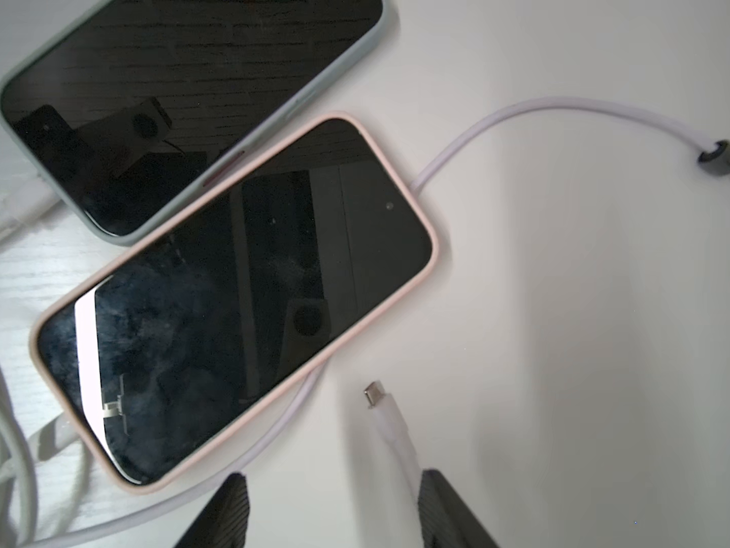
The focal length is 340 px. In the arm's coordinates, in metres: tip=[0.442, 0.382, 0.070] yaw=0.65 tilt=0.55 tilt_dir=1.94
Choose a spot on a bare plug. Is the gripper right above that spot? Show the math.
Bare plug: pixel (373, 393)
Where the gripper would land: (317, 430)
Error right in the picture ≈ 0.024 m
Error up in the picture ≈ 0.015 m
Picture right, in the arm's axes = (cos(yaw), sin(yaw)) = (cos(0.65), sin(0.65)) = (0.796, 0.605)
Picture up, in the arm's axes = (-sin(yaw), cos(yaw)) = (-0.605, 0.796)
Move = error right · picture right + error up · picture up = 0.024 · (0.796, 0.605) + 0.015 · (-0.605, 0.796) = (0.010, 0.026) m
New position = tip + move = (0.442, 0.382) + (0.010, 0.026) = (0.452, 0.408) m
Distance to move = √(0.010² + 0.026²) = 0.028 m
Lined up (within 0.02 m)? 0.028 ≥ 0.02, so no
